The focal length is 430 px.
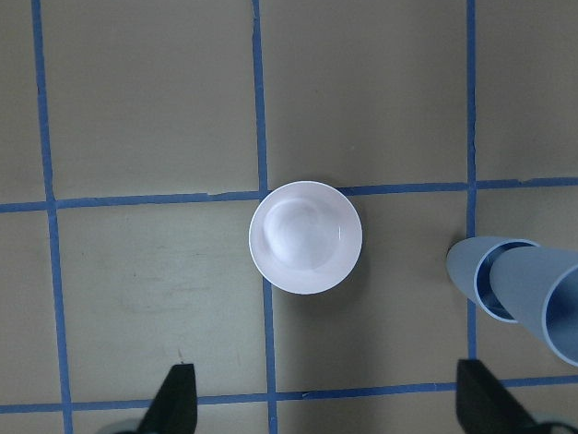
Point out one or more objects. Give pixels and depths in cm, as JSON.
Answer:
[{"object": "stacked cups", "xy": [513, 282], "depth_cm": 36.8}]

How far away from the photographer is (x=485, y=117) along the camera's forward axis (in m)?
0.492

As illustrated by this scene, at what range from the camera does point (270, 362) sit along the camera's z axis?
51.7 cm

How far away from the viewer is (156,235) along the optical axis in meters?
0.500

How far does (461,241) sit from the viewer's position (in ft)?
1.635

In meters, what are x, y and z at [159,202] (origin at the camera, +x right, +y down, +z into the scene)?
(-0.149, -0.016, 0.496)

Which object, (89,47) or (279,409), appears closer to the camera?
(89,47)

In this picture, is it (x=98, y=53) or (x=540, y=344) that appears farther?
(x=540, y=344)

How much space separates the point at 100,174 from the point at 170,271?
13.6 centimetres

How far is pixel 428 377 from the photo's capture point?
0.523 metres

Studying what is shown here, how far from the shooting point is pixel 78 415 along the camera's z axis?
52.0 cm

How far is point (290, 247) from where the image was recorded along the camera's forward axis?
0.499 metres

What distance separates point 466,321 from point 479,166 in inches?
7.32

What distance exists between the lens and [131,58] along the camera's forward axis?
0.478 m

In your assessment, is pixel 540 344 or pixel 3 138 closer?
pixel 3 138

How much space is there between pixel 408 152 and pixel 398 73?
0.090 m

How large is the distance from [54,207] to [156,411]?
0.448 metres

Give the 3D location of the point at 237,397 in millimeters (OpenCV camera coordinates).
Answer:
(-62, 216, 520)
